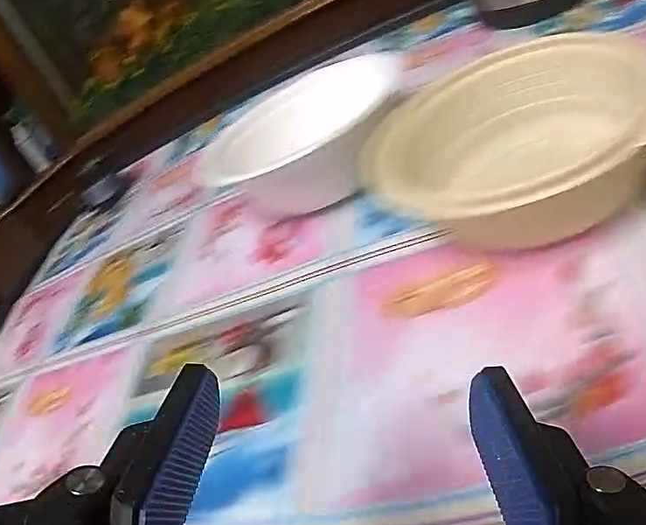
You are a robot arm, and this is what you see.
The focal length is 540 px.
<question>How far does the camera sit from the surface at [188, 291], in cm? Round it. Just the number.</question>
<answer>35</answer>
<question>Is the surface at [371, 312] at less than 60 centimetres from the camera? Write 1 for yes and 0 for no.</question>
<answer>1</answer>
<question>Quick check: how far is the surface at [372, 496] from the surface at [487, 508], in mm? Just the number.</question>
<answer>42</answer>
